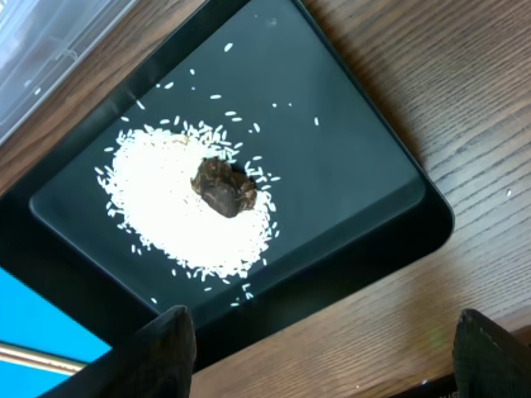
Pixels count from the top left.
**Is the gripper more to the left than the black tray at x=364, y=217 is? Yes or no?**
Yes.

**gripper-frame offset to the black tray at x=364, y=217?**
1.1 inches to the right; 2.9 inches down; 7.2 inches forward.

